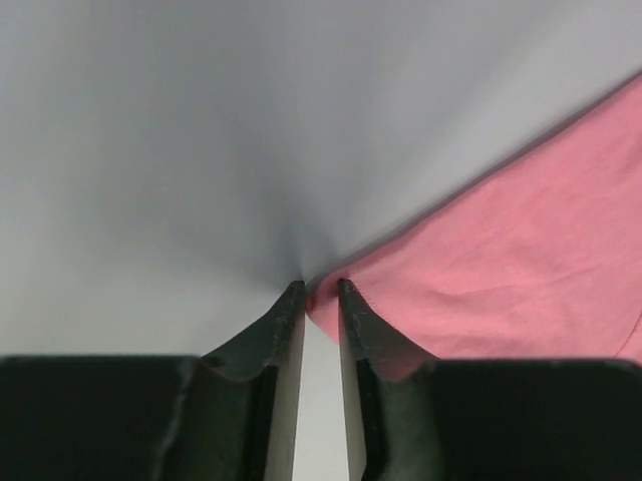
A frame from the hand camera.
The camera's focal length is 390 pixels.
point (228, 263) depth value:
15.0 cm
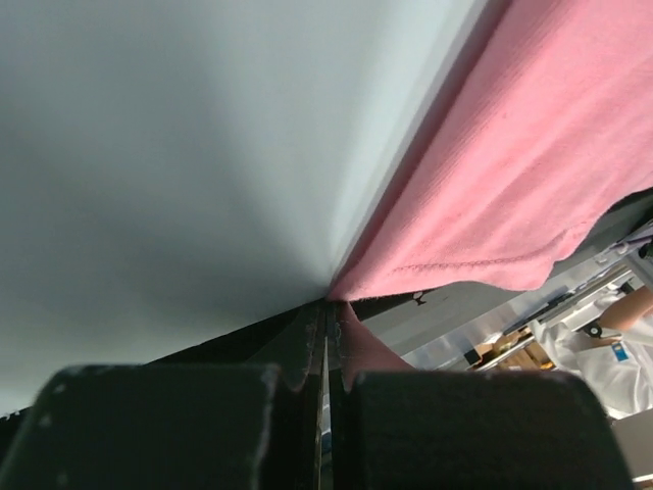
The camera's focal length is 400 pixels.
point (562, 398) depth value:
3.2 cm
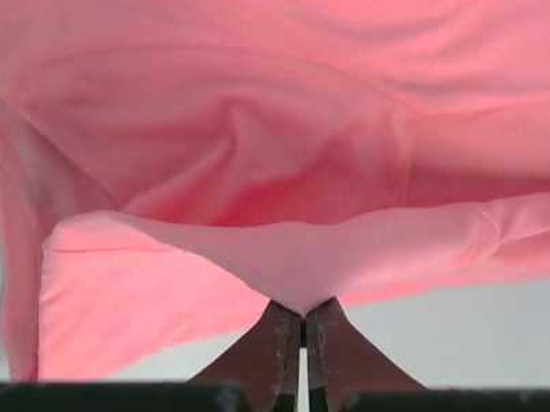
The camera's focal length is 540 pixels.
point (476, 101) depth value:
29.8 cm
